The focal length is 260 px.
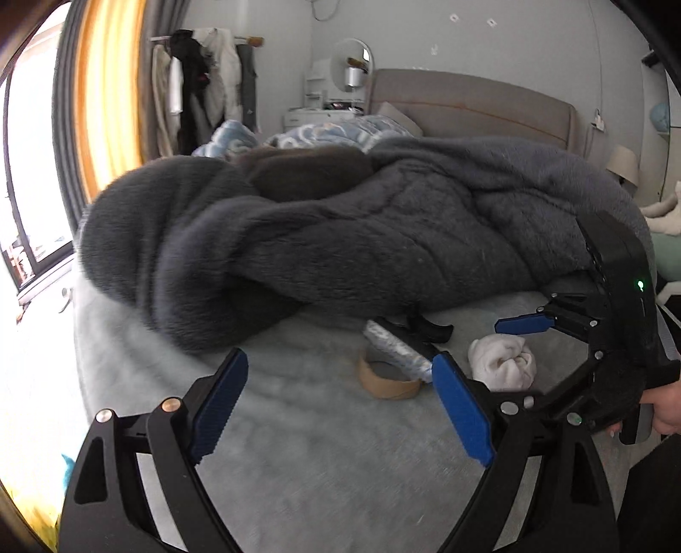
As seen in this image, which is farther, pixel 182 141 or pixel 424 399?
pixel 182 141

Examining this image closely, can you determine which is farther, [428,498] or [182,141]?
[182,141]

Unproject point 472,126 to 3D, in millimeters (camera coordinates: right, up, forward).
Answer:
(857, 994, 1293)

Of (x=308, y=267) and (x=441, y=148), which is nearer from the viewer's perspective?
(x=308, y=267)

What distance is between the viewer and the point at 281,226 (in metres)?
0.193

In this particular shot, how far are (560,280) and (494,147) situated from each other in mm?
217

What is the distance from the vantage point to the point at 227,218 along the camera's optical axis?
6.83 inches

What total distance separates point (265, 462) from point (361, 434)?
71mm

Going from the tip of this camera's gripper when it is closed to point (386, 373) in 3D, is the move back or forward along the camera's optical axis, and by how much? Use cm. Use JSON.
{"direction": "forward", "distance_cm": 6.3}

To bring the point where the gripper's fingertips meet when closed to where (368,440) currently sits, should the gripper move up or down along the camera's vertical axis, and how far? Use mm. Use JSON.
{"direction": "down", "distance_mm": 77}

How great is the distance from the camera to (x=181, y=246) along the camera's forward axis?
0.548ft

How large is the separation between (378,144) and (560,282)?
1.336ft

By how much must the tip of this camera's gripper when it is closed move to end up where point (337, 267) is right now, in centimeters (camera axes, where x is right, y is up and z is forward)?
(-0.1, 4.6, 8.0)

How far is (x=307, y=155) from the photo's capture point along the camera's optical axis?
1.171ft

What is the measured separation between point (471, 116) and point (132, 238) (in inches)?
71.92

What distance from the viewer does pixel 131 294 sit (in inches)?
8.02

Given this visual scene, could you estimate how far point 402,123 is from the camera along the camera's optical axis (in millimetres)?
1385

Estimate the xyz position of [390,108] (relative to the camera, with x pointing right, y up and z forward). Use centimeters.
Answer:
(33.9, 111.6, 139.6)

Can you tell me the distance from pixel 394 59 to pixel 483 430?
2.370 meters

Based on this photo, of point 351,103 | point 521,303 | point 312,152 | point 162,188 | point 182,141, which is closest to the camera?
point 162,188

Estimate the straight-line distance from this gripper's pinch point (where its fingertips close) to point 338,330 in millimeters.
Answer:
130

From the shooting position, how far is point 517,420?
0.061 meters

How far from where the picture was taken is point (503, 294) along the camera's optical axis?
0.310m

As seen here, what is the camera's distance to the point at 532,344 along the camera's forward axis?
0.226 meters

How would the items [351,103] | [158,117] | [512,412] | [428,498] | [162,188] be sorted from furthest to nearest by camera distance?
[351,103], [158,117], [162,188], [428,498], [512,412]

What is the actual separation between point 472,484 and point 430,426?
0.196 feet

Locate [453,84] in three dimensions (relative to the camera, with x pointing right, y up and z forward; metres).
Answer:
(0.801, 1.376, 1.300)
